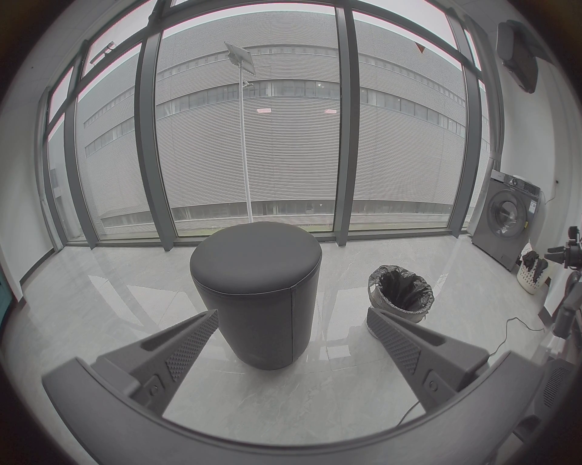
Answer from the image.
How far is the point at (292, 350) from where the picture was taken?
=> about 41.1 centimetres
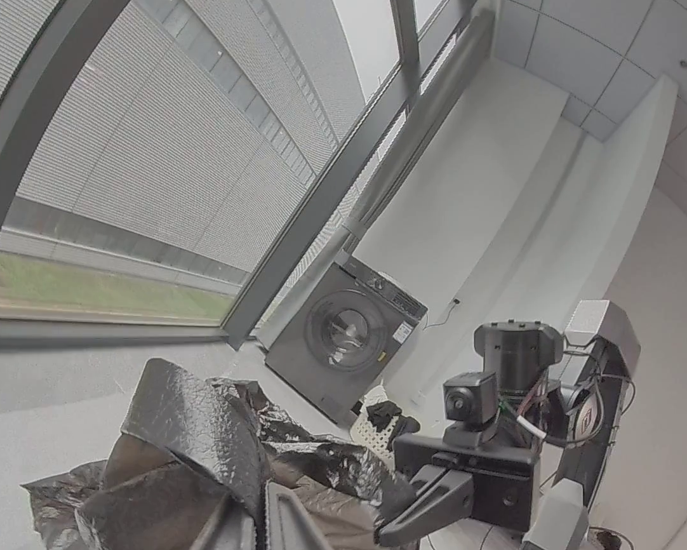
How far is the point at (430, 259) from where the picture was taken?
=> about 227.8 centimetres
